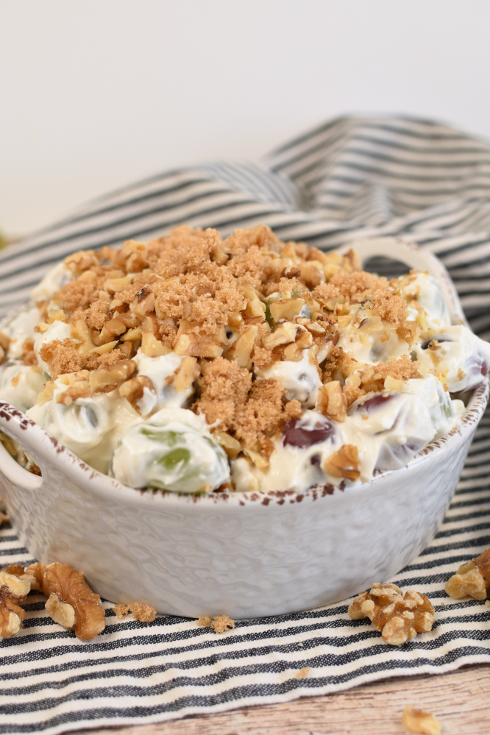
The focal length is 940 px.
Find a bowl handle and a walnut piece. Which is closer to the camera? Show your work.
Bowl handle: at (414, 263), depth ~ 36.6 cm
Walnut piece: at (393, 612), depth ~ 27.9 cm
Depths: 27.9 < 36.6
Answer: walnut piece
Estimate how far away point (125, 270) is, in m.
0.33
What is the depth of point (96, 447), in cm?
26.9
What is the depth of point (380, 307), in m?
0.29
